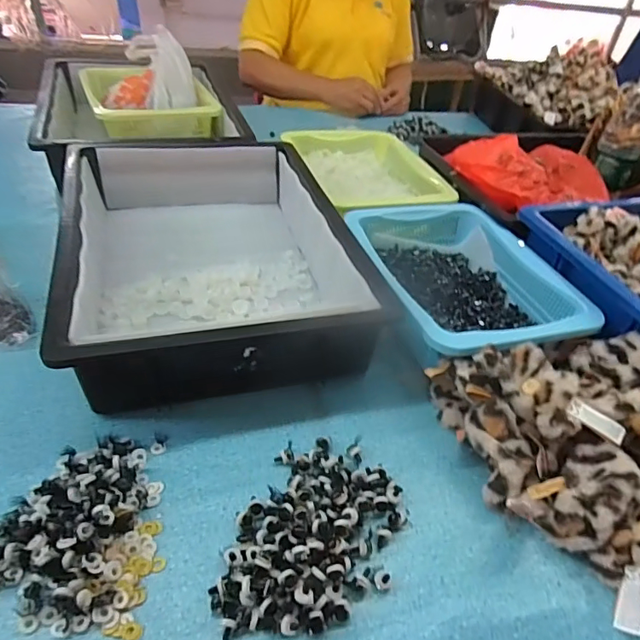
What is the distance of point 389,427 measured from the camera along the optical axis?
18.77 inches

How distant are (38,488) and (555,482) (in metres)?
0.407

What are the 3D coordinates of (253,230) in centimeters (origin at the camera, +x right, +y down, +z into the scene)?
(-9.5, -12.6, 73.6)

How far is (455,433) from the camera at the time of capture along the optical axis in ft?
1.534

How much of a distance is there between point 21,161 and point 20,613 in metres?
1.091

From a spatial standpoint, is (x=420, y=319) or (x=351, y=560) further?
(x=420, y=319)

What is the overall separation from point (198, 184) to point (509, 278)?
1.553 ft

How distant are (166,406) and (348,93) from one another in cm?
93.9

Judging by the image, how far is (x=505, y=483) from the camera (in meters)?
0.396

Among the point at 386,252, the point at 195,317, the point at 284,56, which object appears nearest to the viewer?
the point at 195,317

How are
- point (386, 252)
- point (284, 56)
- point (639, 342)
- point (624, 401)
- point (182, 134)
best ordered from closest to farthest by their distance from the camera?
1. point (624, 401)
2. point (639, 342)
3. point (386, 252)
4. point (182, 134)
5. point (284, 56)

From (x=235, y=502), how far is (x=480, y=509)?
8.15 inches

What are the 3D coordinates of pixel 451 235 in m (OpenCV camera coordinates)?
(0.183, -0.114, 0.698)

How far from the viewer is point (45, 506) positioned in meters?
0.370

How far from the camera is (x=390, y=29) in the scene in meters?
1.268

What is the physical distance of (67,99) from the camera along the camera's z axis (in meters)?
1.009

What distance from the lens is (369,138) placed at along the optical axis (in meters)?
0.885

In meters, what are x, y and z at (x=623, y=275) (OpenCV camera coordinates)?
(0.342, -0.049, 0.559)

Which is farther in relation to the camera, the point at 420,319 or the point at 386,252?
the point at 386,252

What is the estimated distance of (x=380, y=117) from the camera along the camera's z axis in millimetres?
1196

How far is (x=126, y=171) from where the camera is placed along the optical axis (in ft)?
2.400

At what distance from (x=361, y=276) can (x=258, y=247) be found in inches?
8.72

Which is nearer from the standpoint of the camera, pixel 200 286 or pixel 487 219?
pixel 200 286
